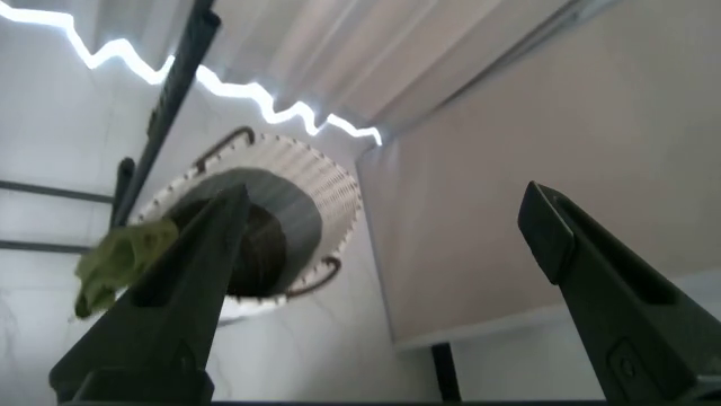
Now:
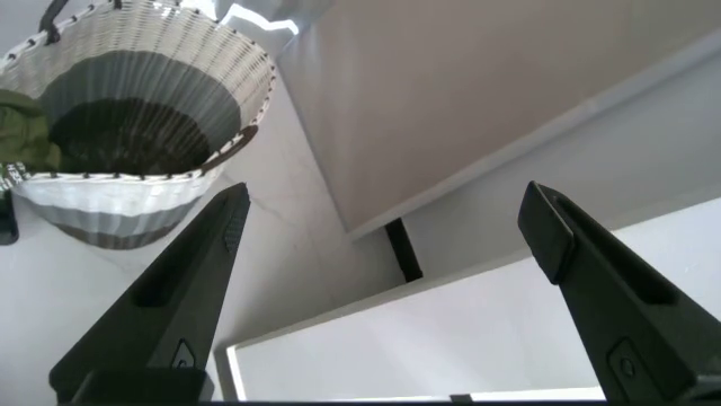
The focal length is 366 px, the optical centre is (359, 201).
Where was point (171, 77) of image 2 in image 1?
[272, 188]
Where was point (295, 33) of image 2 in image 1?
[379, 143]
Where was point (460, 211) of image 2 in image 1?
[509, 348]
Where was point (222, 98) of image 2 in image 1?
[308, 208]
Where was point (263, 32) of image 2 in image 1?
[350, 138]
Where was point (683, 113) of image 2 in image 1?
out of view
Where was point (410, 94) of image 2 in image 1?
[475, 226]
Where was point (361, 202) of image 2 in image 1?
[411, 314]
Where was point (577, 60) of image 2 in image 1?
[645, 236]
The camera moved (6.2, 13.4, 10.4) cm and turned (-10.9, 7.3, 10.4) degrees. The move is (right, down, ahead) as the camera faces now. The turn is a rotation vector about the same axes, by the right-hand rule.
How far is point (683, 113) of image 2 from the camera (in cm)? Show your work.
In image 1: out of view, so can't triangulate
Depth ~ 81.2 cm
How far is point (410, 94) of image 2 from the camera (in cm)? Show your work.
In image 1: (475, 226)
Lens distortion: small
With the camera's turn undone = (475, 226) rotated by (10.9, -7.3, -10.4) degrees = (423, 140)
Shift in y = 140 - 94 = 46 px
Pixels from centre = 140 - 201 = -61 px
Depth = (focal length * move down - pixels from centre * move ahead) / shift = (366 * 13.4 - (-61) * 10.4) / 46 = (4904.4 - (-634.4)) / 46 = 5538.8 / 46 = 120.4 cm
